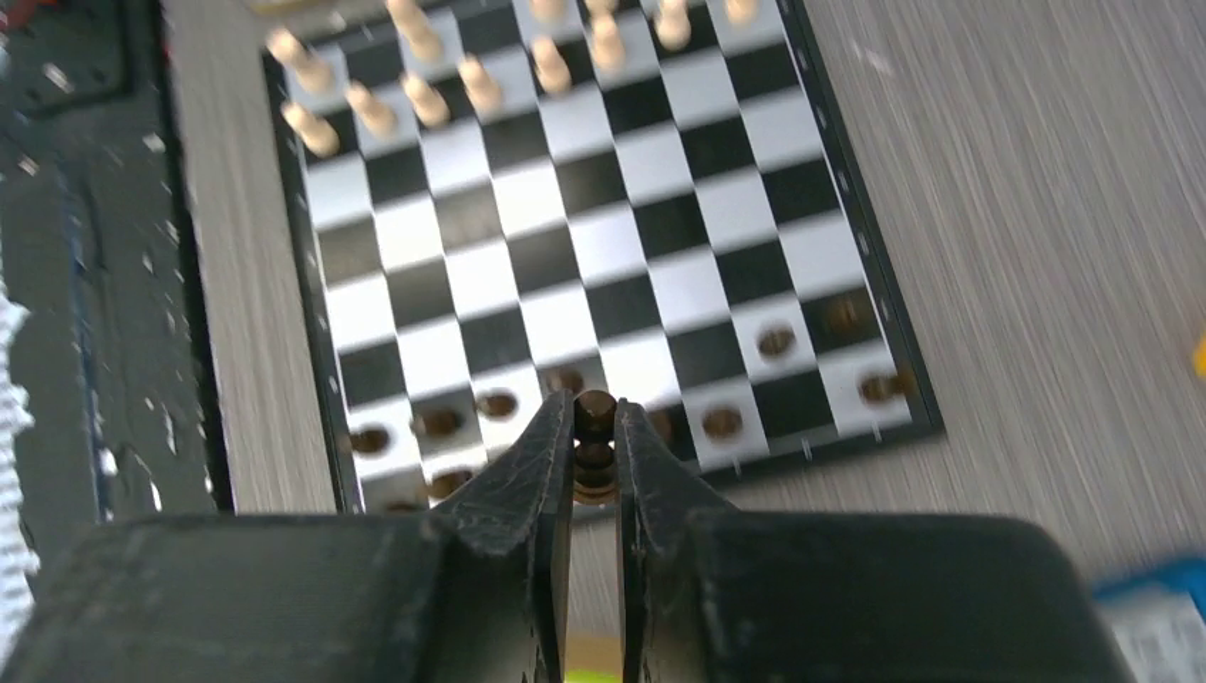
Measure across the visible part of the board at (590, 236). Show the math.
Real size ≈ 28.0 cm
Edges: (303, 285), (864, 191)
Size in the image = √((864 − 303)² + (285 − 191)²) = 569 px
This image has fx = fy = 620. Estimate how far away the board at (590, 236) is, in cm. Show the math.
Depth = focal length × real size ÷ size in the image = 620 × 28.0 ÷ 569 = 30.5 cm
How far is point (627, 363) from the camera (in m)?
0.29
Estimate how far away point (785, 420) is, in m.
0.28
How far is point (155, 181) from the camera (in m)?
0.34
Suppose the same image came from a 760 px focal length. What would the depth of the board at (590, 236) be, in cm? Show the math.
Depth = focal length × real size ÷ size in the image = 760 × 28.0 ÷ 569 = 37.4 cm
